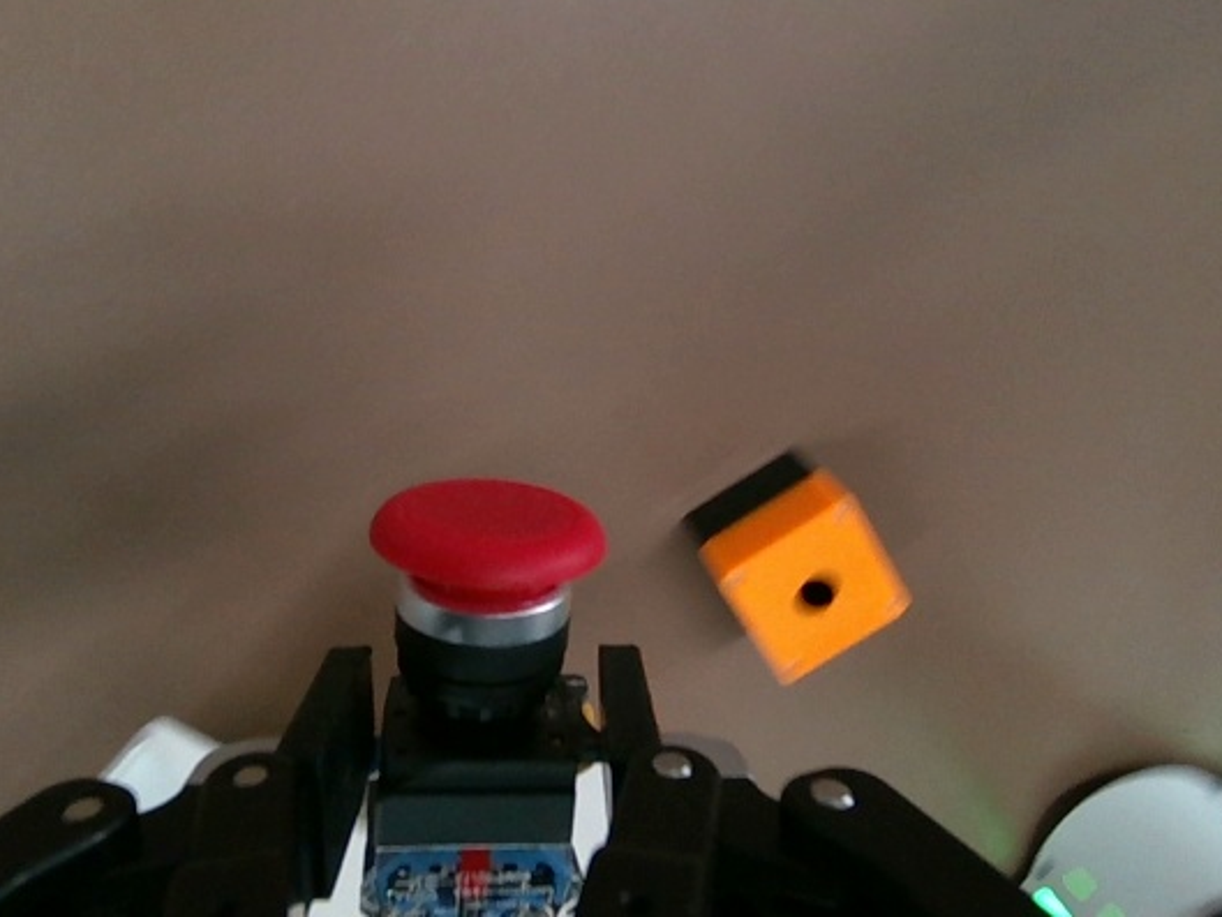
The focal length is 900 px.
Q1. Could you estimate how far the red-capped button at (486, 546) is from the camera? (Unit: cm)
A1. 13.4 cm

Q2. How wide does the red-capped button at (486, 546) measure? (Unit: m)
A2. 0.036 m

